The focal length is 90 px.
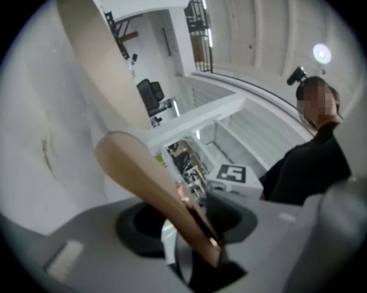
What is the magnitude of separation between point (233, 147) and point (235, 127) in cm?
146.6

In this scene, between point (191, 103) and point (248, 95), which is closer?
point (248, 95)

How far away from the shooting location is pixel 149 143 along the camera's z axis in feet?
3.56

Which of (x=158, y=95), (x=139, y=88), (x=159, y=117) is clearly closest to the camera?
(x=139, y=88)

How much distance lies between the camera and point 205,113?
1143 millimetres

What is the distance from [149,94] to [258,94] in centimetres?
193.2

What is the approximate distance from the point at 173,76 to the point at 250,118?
3738mm

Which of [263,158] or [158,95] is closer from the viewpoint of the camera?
[158,95]

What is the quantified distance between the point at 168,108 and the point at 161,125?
18.104 ft

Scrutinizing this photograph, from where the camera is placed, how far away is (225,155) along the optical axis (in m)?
1.44

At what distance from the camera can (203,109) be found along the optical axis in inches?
47.34

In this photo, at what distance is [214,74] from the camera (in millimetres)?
2016

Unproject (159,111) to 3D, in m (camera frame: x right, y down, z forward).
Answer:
(-1.695, -2.473, 6.032)

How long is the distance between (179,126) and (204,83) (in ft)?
6.00

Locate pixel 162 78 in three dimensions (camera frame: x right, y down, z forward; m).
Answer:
(-0.936, -3.038, 3.354)

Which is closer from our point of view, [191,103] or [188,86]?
[188,86]

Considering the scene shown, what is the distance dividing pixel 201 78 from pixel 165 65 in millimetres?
2179

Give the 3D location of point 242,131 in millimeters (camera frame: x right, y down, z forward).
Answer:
(1540, -403, 2071)

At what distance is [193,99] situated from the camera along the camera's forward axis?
3535 mm

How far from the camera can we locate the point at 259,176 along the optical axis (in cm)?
81.7

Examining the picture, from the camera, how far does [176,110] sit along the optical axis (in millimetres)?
5430

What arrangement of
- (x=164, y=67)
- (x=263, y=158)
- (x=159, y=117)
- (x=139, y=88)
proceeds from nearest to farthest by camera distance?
(x=139, y=88)
(x=263, y=158)
(x=164, y=67)
(x=159, y=117)

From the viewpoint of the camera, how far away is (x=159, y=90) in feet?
4.39
